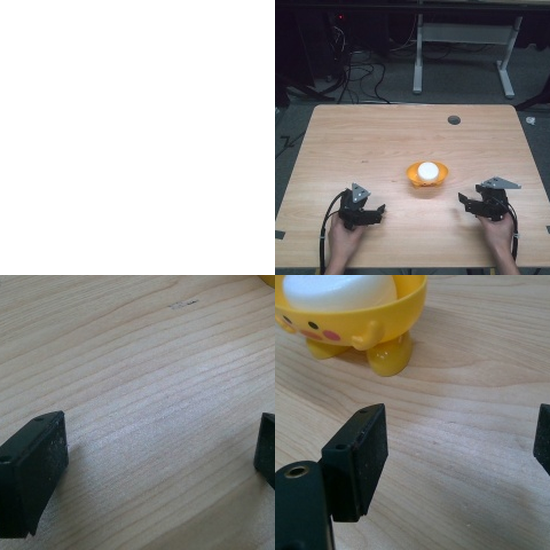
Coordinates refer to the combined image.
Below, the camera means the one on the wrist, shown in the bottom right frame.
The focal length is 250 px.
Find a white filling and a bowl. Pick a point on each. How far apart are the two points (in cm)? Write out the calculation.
White filling: at (338, 289), depth ~ 13.2 cm
Bowl: at (344, 323), depth ~ 13.3 cm
Difference across the image ~ 1.9 cm
Depth difference = 13.3 - 13.2 = 0.1 cm
Distance = sqrt(difference across the image**2 + depth difference**2) = sqrt(1.9**2 + 0.1**2) = 1.9 cm
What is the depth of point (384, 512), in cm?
12.6
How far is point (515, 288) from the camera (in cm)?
21.4
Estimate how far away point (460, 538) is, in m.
0.12
